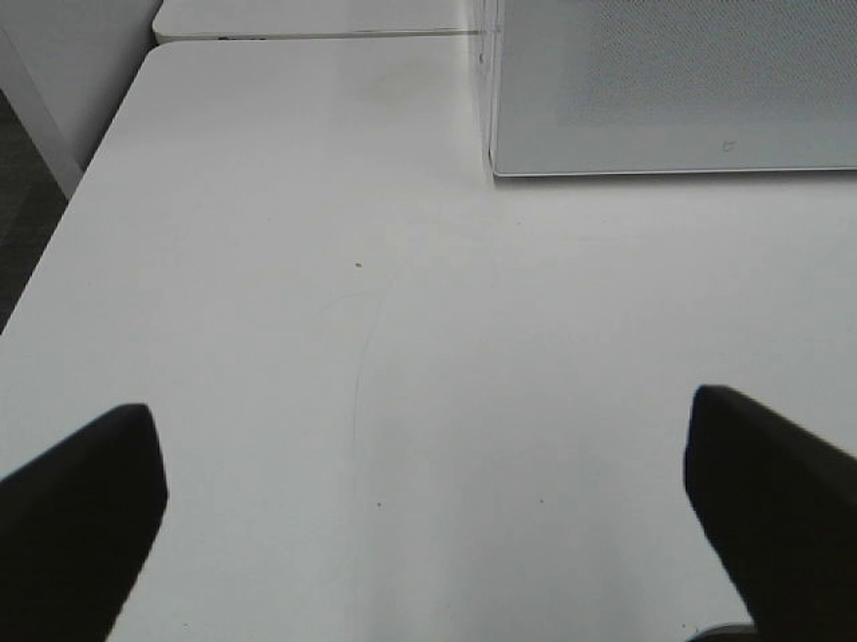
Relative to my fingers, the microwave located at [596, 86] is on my right.
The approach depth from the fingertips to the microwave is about 0.385 meters.
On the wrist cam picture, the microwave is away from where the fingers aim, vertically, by 0.042 meters up.
